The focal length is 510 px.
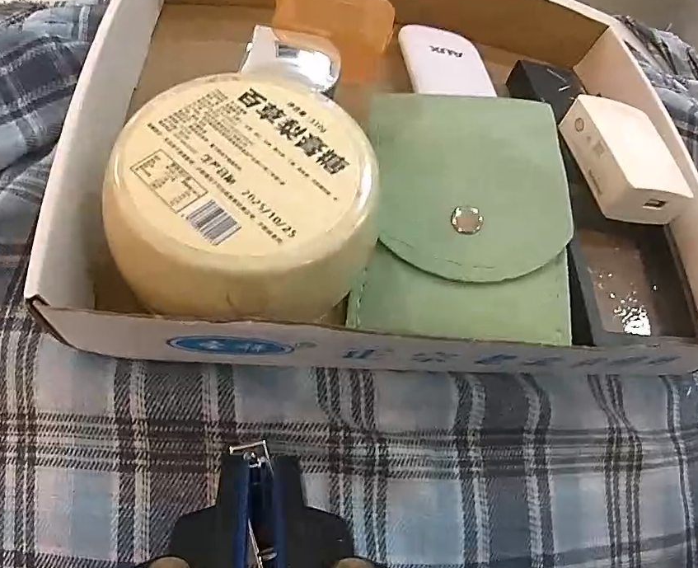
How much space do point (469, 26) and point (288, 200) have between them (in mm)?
184

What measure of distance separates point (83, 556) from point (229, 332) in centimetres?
7.7

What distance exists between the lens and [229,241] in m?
0.11

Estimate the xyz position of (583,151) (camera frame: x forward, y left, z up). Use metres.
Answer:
(0.185, -0.096, 0.055)

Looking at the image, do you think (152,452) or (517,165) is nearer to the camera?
(152,452)

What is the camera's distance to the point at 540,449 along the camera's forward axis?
15.5cm

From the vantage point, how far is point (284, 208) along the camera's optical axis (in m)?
0.11

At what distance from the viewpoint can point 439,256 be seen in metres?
0.15

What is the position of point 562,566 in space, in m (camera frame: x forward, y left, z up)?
(0.138, -0.075, -0.089)

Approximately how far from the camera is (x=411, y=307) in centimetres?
15.0

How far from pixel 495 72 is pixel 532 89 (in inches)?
1.03

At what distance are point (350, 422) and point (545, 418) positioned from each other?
68mm

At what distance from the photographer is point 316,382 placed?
143mm

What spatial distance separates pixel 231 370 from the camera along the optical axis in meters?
0.14

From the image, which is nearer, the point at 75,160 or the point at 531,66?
the point at 75,160

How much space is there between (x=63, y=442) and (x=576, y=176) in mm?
210

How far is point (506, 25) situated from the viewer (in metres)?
0.23

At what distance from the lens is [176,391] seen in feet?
0.43

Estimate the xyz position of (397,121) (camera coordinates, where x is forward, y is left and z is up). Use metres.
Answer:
(0.175, -0.019, 0.058)

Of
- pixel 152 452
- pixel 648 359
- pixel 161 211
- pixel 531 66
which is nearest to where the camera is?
pixel 161 211

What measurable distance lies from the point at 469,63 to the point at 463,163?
7.7 centimetres

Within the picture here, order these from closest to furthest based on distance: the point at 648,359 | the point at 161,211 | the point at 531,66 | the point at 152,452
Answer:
the point at 161,211 → the point at 152,452 → the point at 648,359 → the point at 531,66

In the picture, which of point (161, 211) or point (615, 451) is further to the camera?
point (615, 451)
